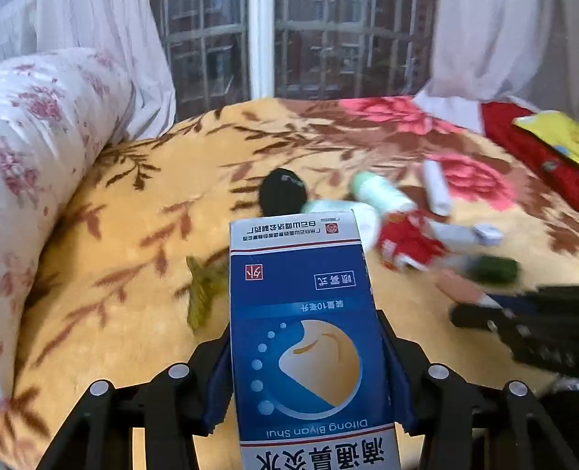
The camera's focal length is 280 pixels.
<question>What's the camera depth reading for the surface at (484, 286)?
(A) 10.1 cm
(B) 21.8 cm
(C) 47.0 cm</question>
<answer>B</answer>
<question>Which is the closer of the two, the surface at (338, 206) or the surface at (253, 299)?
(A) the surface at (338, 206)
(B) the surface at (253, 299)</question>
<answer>B</answer>
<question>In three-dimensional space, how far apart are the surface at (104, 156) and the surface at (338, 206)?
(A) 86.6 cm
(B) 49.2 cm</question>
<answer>B</answer>
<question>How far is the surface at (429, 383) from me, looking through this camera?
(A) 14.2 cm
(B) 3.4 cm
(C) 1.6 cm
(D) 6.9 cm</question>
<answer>D</answer>
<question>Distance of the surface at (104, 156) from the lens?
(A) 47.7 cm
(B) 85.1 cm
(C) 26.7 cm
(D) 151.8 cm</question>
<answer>A</answer>
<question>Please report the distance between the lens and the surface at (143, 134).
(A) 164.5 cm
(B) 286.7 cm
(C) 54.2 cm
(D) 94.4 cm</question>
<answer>C</answer>
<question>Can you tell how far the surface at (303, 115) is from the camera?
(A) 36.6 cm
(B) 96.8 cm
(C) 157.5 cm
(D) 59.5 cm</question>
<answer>D</answer>
